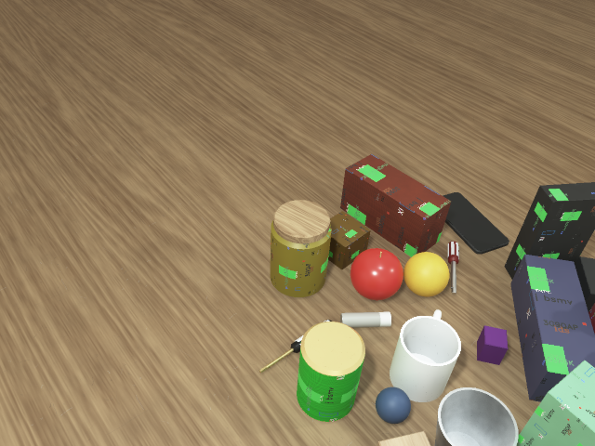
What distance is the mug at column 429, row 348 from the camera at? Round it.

72 centimetres.

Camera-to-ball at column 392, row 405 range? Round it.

64 centimetres.

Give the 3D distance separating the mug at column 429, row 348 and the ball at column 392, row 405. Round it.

11 centimetres.

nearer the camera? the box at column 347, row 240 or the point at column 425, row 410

The point at column 425, row 410.

